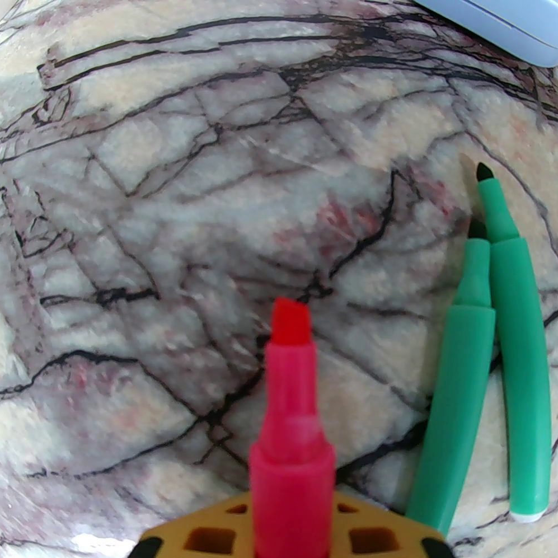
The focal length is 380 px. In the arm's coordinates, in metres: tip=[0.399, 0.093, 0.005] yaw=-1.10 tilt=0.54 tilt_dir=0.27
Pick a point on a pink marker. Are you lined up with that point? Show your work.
Pink marker: pixel (290, 414)
Spot straight below the gripper: (302, 477)
Error right in the picture ≈ -0.007 m
Error up in the picture ≈ 0.027 m
Picture right, in the arm's axes = (cos(yaw), sin(yaw)) = (cos(-1.10), sin(-1.10)) = (0.454, -0.891)
Picture up, in the arm's axes = (-sin(yaw), cos(yaw)) = (0.891, 0.454)
Move = error right × picture right + error up × picture up = -0.007 × (0.454, -0.891) + 0.027 × (0.891, 0.454) = (0.021, 0.018) m
Target = tip + move = (0.399, 0.093) + (0.021, 0.018) = (0.420, 0.111) m
Length of the move = √(0.021² + 0.018²) = 0.028 m
Lined up (within 0.02 m)? 0.028 ≥ 0.02, so no
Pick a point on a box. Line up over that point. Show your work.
Box: pixel (510, 22)
Spot straight below the gripper: (302, 477)
Error right in the picture ≈ 0.078 m
Error up in the picture ≈ 0.146 m
Picture right, in the arm's axes = (cos(yaw), sin(yaw)) = (cos(-1.10), sin(-1.10)) = (0.454, -0.891)
Picture up, in the arm's axes = (-sin(yaw), cos(yaw)) = (0.891, 0.454)
Move = error right × picture right + error up × picture up = 0.078 × (0.454, -0.891) + 0.146 × (0.891, 0.454) = (0.165, -0.003) m
Target = tip + move = (0.399, 0.093) + (0.165, -0.003) = (0.564, 0.090) m
Length of the move = √(0.165² + (-0.003)²) = 0.165 m
Already lined up (within 0.02 m)? 0.165 ≥ 0.02, so no
